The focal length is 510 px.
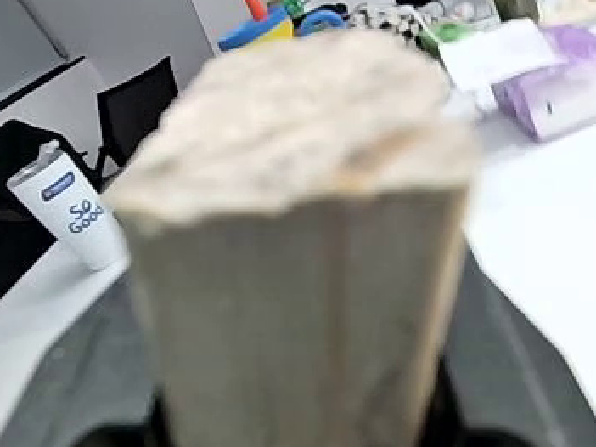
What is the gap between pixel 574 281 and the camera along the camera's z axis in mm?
334

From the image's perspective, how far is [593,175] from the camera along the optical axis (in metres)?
0.405

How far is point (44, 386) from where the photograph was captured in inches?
2.37

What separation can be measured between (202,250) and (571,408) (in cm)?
4.3

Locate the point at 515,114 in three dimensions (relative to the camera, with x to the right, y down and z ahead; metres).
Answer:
(0.207, -0.104, 0.489)

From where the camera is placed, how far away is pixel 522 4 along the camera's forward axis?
67.2 cm

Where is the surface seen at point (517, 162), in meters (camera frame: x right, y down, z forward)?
(0.198, -0.056, 0.468)

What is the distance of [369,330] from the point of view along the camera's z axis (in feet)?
0.183

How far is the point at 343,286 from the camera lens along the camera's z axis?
0.175 ft

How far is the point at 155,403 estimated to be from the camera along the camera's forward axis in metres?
0.059

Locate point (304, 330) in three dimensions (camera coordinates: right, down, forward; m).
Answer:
(0.001, 0.011, 0.056)

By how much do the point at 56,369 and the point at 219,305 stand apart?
0.023 metres

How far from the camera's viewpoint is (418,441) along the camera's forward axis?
2.47 inches

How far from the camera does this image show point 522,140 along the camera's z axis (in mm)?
495

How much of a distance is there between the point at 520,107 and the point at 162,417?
468 millimetres
